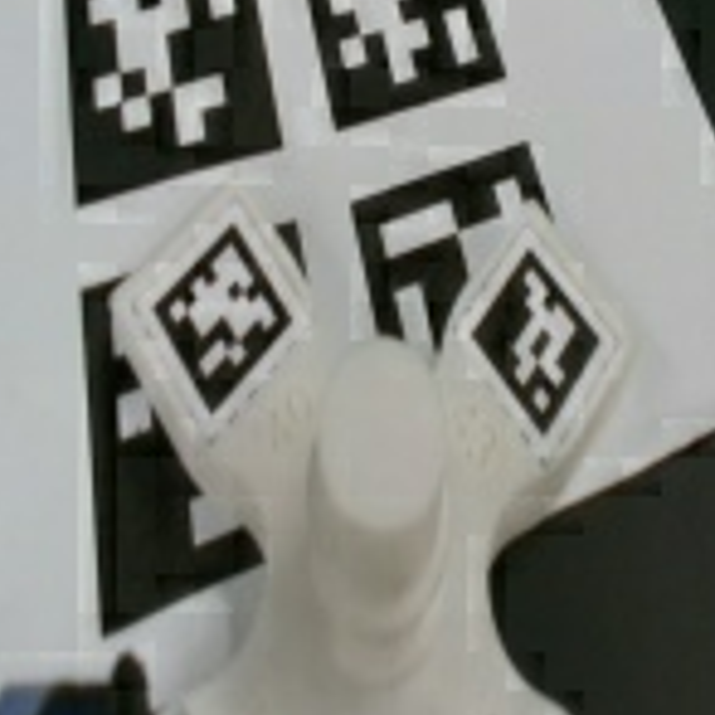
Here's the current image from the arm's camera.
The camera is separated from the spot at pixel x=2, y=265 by 18.0 cm.
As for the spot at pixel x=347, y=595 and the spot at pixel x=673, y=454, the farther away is the spot at pixel x=673, y=454.
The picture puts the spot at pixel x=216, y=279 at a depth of 16.3 cm.
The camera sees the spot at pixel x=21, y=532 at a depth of 15.7 cm.
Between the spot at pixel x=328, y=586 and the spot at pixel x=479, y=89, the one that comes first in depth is the spot at pixel x=328, y=586.
